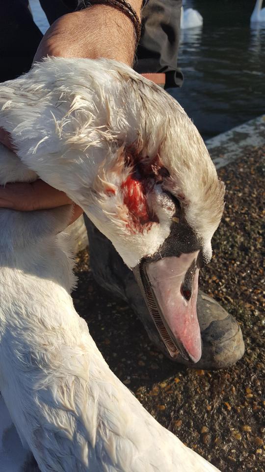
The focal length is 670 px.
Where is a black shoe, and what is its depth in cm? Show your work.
Position in the image: (207, 307)
Endpoints: (89, 251), (239, 357)
Size in pixels = √((239 - 89)² + (357 - 251)²) = 184 px
True size ≈ 25.0 cm
Depth = focal length × true size / size in pixels = 670 × 25.0 / 184 = 91.0 cm
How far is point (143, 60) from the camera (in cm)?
96.6
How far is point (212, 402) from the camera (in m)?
0.827
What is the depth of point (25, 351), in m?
0.566
